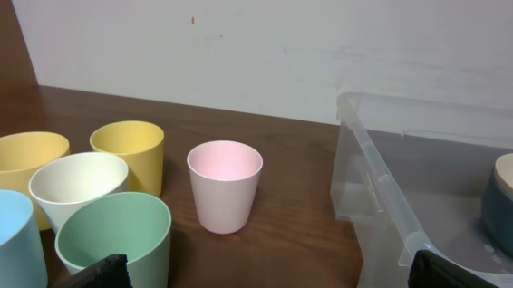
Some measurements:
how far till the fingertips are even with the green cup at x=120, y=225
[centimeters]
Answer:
13.3 cm.
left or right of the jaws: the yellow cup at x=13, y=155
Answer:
Left.
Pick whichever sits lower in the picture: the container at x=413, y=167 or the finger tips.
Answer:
The finger tips.
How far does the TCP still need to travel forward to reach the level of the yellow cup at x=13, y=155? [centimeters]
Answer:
20.7 cm.
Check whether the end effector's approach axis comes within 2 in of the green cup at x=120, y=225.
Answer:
No.
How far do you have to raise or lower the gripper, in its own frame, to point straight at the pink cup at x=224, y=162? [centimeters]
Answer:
Down: 7.7 cm.
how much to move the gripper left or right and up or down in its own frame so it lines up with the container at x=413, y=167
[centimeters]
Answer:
Right: 20.6 cm, then down: 11.0 cm.
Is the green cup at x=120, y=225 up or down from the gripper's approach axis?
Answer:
Down.
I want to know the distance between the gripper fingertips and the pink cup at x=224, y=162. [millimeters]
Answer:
253 mm.
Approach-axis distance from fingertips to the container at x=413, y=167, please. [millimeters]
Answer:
291 mm.
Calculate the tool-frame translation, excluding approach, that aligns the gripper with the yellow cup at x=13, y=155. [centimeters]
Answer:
Left: 26.3 cm, then down: 5.4 cm.
